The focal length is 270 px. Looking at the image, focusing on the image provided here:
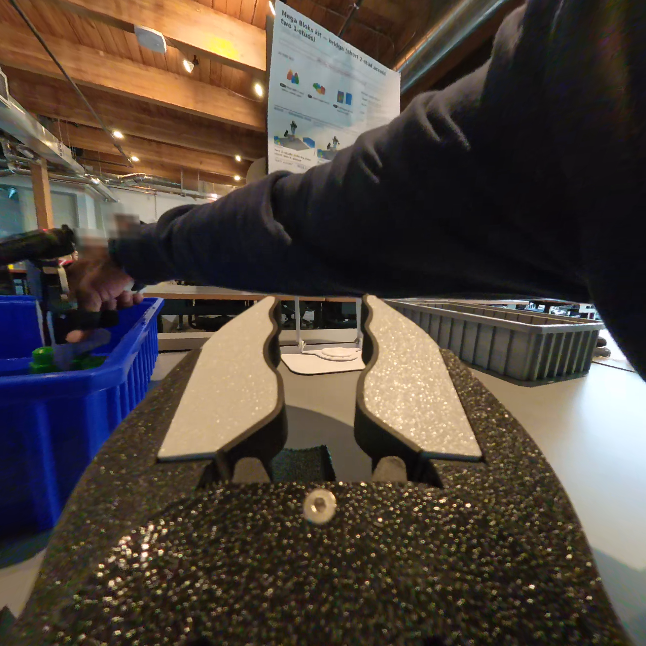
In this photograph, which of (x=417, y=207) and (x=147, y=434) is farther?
(x=417, y=207)

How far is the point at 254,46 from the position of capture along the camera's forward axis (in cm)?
285.3

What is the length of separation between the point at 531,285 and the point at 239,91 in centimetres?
515.5

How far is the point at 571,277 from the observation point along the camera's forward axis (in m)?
0.149

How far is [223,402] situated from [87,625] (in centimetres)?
4.4

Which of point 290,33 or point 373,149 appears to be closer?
point 373,149

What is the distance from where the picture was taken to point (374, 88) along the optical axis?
558 mm

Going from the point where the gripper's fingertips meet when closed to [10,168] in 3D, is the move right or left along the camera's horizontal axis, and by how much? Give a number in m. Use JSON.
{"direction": "left", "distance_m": 5.597}

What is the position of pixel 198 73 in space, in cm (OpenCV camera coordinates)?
(-164.9, -330.5, 358.6)

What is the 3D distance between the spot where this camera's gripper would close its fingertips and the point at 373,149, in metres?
0.117

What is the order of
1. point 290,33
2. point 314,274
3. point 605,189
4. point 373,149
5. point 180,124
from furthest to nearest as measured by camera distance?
point 180,124 → point 290,33 → point 314,274 → point 373,149 → point 605,189

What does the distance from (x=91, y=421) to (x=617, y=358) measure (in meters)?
0.996

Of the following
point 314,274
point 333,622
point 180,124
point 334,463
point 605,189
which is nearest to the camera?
point 333,622

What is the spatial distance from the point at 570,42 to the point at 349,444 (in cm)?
28.6

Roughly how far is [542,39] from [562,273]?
0.106 meters

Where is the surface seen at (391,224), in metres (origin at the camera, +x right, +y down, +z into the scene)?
(0.046, -0.067, 0.184)

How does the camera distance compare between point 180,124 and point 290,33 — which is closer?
point 290,33

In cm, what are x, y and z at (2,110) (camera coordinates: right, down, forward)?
(-384.9, -254.8, 325.5)

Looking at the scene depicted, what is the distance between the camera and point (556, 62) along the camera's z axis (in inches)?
3.98

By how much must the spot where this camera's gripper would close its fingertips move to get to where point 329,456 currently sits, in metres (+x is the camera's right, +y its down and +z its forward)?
(0.007, 0.126, 0.088)

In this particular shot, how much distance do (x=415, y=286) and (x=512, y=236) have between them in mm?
73

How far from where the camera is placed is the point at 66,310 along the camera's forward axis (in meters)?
0.327

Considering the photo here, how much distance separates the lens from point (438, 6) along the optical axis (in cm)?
228.4

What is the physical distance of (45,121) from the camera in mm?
4475

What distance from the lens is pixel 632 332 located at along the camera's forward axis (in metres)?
0.105

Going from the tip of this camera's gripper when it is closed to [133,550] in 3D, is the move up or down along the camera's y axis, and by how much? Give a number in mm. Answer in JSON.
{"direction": "down", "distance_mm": 44}

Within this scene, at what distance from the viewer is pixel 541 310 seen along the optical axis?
2299mm
